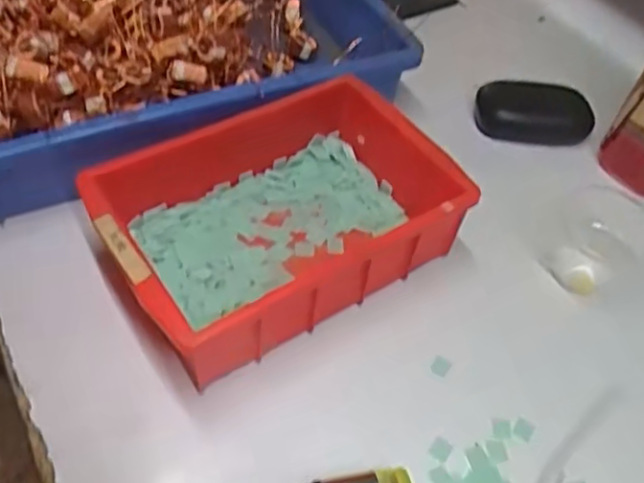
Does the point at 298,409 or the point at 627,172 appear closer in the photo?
the point at 298,409

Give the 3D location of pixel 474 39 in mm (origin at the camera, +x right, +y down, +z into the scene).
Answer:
(142, -188, 589)

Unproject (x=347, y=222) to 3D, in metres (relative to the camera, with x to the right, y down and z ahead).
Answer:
(0.017, -0.013, 0.426)

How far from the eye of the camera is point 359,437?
38.7 centimetres

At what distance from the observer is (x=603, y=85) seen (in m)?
0.611

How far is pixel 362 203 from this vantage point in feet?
1.423

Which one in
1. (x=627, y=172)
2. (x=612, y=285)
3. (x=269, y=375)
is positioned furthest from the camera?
(x=627, y=172)

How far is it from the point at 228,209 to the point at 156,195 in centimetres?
4.8

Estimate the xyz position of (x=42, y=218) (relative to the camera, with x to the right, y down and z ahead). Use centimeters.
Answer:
(-18.0, -1.5, 40.8)

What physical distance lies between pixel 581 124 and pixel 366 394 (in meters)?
0.276

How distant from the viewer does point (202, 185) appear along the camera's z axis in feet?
1.346

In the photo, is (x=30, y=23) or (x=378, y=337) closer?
(x=378, y=337)

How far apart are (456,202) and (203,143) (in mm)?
156

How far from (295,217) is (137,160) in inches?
4.37

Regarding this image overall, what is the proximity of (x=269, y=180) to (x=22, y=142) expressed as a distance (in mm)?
154

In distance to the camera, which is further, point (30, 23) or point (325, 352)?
point (30, 23)

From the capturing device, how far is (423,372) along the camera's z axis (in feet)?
1.261

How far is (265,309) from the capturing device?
31.3cm

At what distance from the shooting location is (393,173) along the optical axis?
435 mm

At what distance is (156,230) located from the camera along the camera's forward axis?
1.282ft

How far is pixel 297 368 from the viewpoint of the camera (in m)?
0.378

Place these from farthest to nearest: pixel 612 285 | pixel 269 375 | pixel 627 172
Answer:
pixel 627 172 > pixel 612 285 > pixel 269 375

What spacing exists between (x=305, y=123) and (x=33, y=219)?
0.614ft
